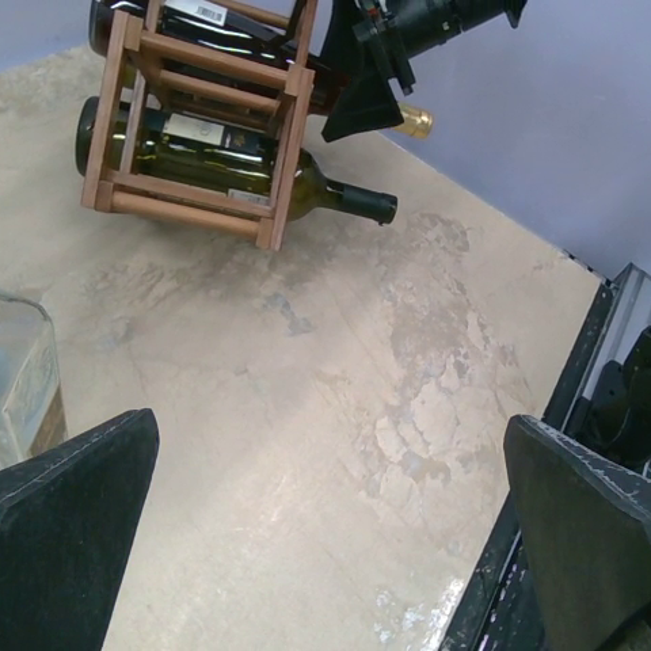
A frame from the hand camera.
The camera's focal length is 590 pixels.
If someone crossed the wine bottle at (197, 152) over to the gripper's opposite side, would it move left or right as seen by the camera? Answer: Right
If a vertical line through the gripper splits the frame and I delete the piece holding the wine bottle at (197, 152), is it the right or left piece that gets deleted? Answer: Left
